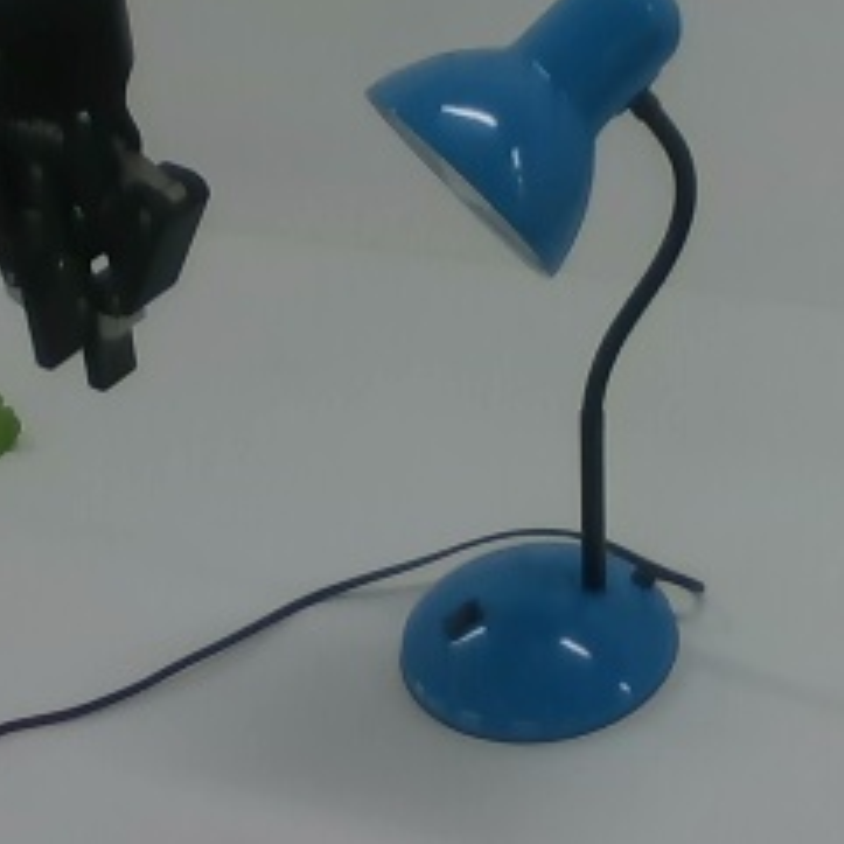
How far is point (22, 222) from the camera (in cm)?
79.8
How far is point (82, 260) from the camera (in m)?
0.779
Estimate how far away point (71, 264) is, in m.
0.787
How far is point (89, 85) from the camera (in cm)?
73.7
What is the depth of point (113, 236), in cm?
79.0
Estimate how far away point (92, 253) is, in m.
0.783
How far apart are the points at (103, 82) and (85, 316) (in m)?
0.102
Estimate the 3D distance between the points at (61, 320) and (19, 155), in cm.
8.4
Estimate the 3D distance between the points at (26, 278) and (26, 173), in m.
0.062
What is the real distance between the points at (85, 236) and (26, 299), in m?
0.049
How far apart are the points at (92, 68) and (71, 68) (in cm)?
0.9
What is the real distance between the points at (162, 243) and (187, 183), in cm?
2.3
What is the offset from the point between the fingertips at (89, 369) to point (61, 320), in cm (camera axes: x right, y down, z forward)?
-1.1, -1.9, -0.2
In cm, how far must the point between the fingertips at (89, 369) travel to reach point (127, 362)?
2.6
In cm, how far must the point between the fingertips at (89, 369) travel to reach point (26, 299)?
3.9
